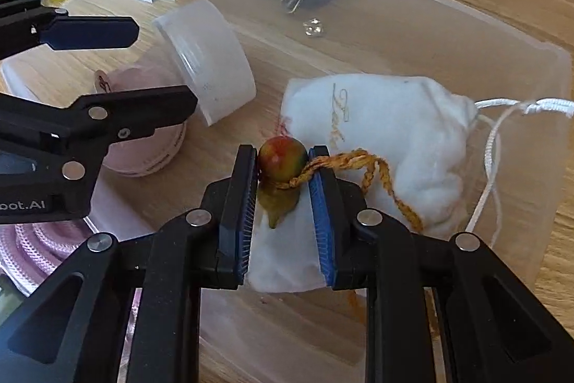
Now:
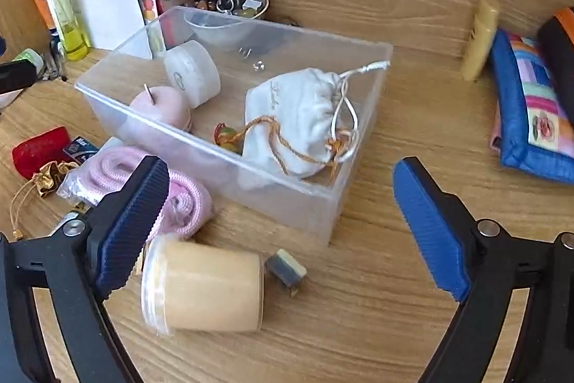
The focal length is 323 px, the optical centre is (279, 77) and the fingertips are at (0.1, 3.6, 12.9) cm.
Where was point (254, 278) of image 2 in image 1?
out of view
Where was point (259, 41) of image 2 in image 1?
out of view
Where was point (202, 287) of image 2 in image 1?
out of view
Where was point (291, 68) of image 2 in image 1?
[370, 45]
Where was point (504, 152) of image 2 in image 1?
out of view
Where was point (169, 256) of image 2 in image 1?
out of view
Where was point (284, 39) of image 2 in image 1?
out of view
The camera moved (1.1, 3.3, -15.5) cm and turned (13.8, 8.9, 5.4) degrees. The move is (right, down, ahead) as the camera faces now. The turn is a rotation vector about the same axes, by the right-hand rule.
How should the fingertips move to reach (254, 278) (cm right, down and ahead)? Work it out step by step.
In image 1: out of view, so can't triangulate
Depth by eye ≈ 15.5 cm
Right of the camera ≈ -1.4 cm
Down from the camera ≈ 11.2 cm
From the fingertips = (right, down, depth) − fingertips = (-1.4, 11.2, 15.5) − (0.1, 3.6, 12.9) = (-1.5, 7.6, 2.6) cm
Would closing now pinch that exact spot? no
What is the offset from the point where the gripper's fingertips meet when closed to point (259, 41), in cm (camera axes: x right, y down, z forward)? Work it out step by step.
In image 1: out of view, so can't triangulate
Depth by eye ≈ 35.2 cm
Right of the camera = (x − centre x) × depth / focal length = (259 − 279) × 35.2 / 323 = -2.2 cm
Down from the camera = (y − centre y) × depth / focal length = (41 − 77) × 35.2 / 323 = -3.9 cm
From the fingertips = (right, down, depth) − fingertips = (-2.2, -3.9, 35.2) − (0.1, 3.6, 12.9) = (-2.3, -7.5, 22.3) cm
Would closing now pinch that exact spot? no
